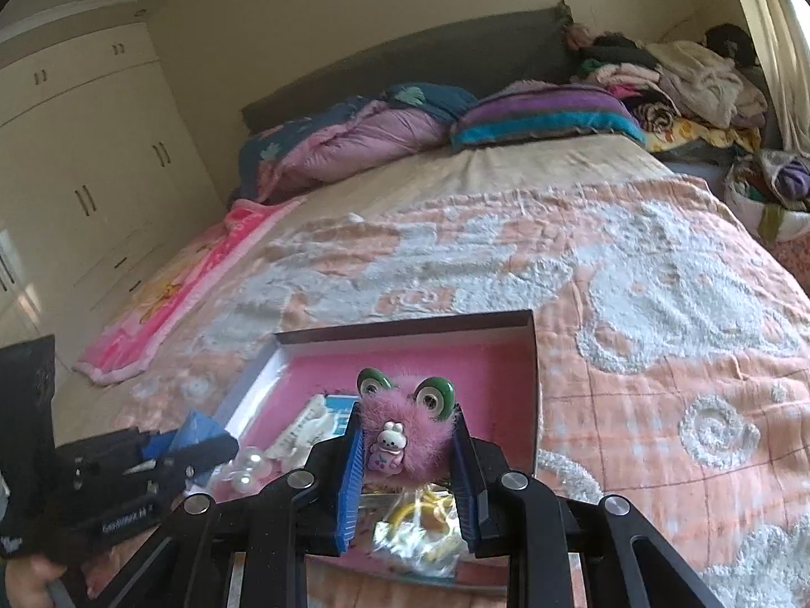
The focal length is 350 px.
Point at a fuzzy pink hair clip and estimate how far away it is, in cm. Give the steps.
Location: (407, 420)
Edges: (395, 484), (408, 376)
Span in the image = √((408 − 395)² + (484 − 376)²) = 109 px
True span ≈ 3.6 cm
Distance = focal length × true span / span in the image = 350 × 3.6 / 109 = 11.6 cm
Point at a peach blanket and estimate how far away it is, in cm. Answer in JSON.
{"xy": [697, 390], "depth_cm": 19.8}
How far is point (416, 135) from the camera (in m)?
1.119
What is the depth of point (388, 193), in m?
0.855
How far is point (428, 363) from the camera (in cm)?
32.8
